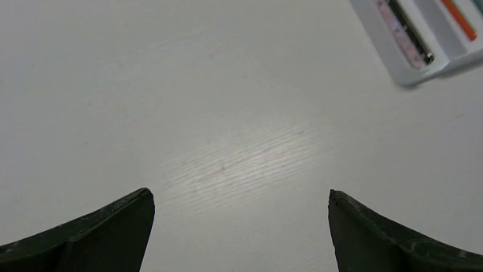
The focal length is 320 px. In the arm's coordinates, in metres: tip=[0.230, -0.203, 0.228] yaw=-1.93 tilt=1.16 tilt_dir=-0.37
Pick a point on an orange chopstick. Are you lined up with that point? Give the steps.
Orange chopstick: pixel (447, 4)
Spot straight below the gripper: (242, 228)
Gap right in the image ≈ 0.274 m
Gap up in the image ≈ 0.296 m
Image right, in the arm's axes = (cos(yaw), sin(yaw)) = (cos(-1.93), sin(-1.93)) = (-0.352, -0.936)
Image up, in the arm's axes = (-sin(yaw), cos(yaw)) = (0.936, -0.352)
Move = gap right * image right + gap up * image up = 0.274 * (-0.352, -0.936) + 0.296 * (0.936, -0.352) = (0.181, -0.361) m
Target = tip + move = (0.230, -0.203) + (0.181, -0.361) = (0.411, -0.564) m
Length of the move = sqrt(0.181^2 + (-0.361)^2) = 0.404 m
Lined up (within 0.02 m)? 0.404 >= 0.02, so no
